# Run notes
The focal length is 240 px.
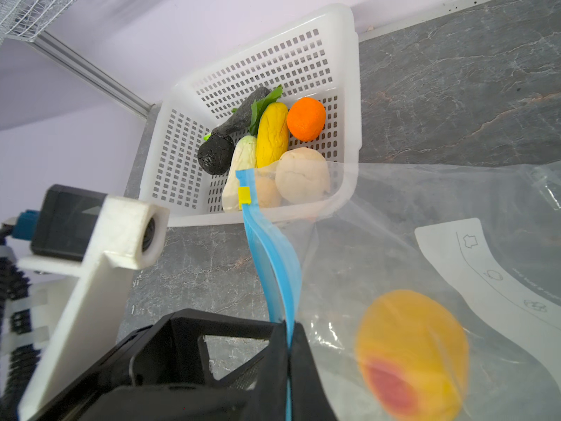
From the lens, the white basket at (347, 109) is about 24.4 centimeters away.
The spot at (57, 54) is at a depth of 55.0 centimeters.
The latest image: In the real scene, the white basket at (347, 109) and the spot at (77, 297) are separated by 25.0 centimeters, point to point.
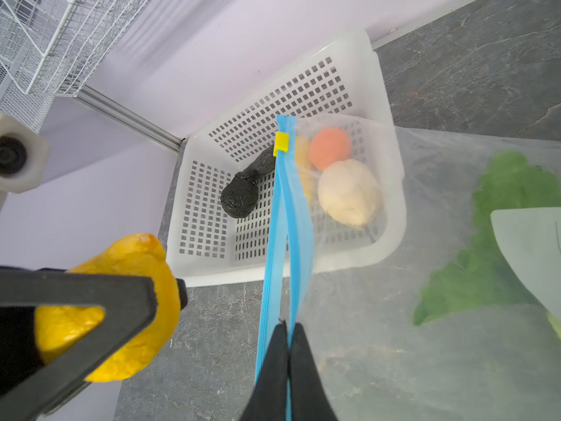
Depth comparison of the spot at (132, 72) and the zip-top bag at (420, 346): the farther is the spot at (132, 72).
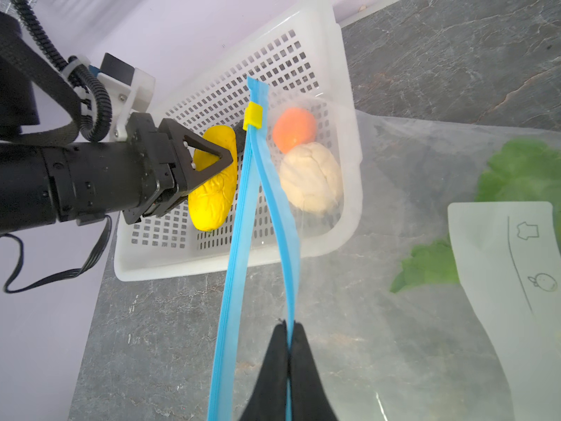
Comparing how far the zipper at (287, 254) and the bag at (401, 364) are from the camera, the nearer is the zipper.
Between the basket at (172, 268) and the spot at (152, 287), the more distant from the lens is the spot at (152, 287).
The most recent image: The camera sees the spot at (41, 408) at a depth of 50.1 centimeters.
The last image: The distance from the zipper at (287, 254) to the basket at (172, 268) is 21.0 centimeters.
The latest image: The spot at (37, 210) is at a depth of 16.0 centimeters.
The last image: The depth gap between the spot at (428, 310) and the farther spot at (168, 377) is 15.9 centimeters.
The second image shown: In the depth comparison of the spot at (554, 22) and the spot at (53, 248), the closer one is the spot at (554, 22).
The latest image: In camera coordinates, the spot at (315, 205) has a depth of 23.6 centimeters.
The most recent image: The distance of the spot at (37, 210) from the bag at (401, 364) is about 31.0 centimeters.
